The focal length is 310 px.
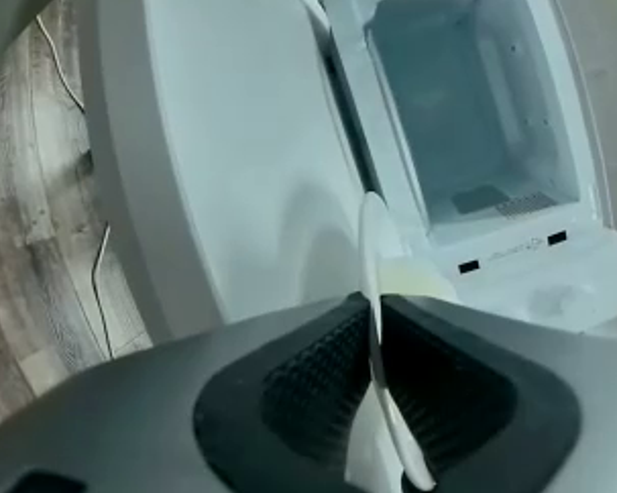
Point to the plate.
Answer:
(377, 271)

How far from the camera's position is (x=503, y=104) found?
1.284ft

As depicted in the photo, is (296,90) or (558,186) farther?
(558,186)

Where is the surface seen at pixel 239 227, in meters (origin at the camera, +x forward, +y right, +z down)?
(0.107, -0.023, -0.006)

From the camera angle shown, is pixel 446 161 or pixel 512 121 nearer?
pixel 512 121

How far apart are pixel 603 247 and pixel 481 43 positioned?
0.362 m

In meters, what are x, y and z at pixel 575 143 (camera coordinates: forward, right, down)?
(0.224, 0.265, -0.085)

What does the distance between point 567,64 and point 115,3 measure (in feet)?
1.154

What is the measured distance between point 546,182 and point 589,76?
4.557 meters

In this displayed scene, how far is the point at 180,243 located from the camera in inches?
3.42

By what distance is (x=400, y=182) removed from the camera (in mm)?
289

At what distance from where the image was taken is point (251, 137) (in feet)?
0.408

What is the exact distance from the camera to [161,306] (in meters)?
0.097

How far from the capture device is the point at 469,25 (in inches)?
14.17

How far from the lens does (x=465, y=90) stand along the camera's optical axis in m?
0.435

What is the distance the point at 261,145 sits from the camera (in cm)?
13.2

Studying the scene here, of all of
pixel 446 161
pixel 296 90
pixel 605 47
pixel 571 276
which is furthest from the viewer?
pixel 605 47

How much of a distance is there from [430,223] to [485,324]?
0.310m
